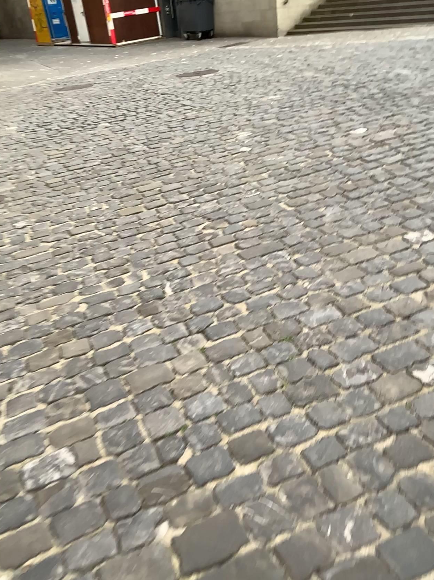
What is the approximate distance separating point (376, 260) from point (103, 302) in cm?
138

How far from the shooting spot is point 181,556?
1.49 m

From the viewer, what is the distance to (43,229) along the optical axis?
3.78 m

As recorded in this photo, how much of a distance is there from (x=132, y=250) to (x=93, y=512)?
1.83 metres

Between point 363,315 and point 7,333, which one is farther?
point 7,333

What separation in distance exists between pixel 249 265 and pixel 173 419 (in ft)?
3.71

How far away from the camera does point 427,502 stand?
154cm

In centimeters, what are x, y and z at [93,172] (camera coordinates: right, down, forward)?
(-110, -105, 496)

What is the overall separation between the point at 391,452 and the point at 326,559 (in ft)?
1.39

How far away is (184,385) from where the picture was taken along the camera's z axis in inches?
83.6

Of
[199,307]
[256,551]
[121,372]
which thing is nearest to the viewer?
[256,551]

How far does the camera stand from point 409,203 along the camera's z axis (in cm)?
333

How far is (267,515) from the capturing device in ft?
5.13

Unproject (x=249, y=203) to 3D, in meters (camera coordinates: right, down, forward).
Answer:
(0.21, -0.58, 3.69)

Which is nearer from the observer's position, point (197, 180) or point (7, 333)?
point (7, 333)

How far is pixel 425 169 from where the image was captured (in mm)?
3785

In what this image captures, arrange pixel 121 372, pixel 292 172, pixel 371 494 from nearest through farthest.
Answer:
1. pixel 371 494
2. pixel 121 372
3. pixel 292 172

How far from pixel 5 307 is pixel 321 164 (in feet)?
8.39

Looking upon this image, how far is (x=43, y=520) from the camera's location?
167 cm

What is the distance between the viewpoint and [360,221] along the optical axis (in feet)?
10.5

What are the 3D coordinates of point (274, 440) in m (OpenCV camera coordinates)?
(0.19, 0.49, 1.82)

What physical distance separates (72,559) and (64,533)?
96 mm

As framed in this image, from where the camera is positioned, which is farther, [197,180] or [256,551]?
[197,180]
